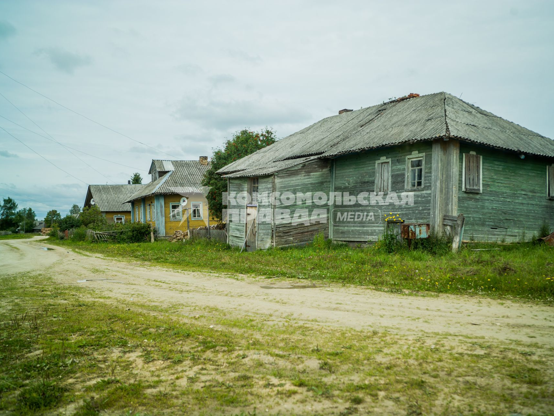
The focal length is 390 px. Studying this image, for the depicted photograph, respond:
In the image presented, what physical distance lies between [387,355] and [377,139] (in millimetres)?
12652

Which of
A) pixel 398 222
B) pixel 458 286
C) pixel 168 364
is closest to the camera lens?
pixel 168 364

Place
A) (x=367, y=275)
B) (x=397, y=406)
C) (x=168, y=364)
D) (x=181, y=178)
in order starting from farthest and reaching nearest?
(x=181, y=178)
(x=367, y=275)
(x=168, y=364)
(x=397, y=406)

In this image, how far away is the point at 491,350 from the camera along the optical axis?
4.32m

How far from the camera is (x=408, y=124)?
1585 centimetres

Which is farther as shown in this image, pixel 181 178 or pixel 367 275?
pixel 181 178

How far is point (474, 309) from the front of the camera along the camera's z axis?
6.45 meters

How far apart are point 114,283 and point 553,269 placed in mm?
10449

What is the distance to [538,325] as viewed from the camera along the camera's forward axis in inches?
209

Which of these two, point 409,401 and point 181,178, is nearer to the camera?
point 409,401

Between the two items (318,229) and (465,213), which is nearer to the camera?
(465,213)

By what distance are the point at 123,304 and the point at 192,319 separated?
6.61 ft

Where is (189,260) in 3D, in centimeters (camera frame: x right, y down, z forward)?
(-330, 198, 1485)

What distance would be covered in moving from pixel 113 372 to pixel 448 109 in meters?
15.6

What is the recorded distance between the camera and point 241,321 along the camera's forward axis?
5907 millimetres

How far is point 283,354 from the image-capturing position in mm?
4410

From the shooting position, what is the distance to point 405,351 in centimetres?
437

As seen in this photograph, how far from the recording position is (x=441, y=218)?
13425mm

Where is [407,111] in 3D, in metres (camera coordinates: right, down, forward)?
(6.08, -4.45, 17.85)

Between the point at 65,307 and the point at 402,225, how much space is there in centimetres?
1028

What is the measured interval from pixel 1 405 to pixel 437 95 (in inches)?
750

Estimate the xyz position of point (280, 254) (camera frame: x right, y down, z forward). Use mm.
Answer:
(160, 1827, 15346)

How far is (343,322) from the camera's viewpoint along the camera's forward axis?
19.0ft
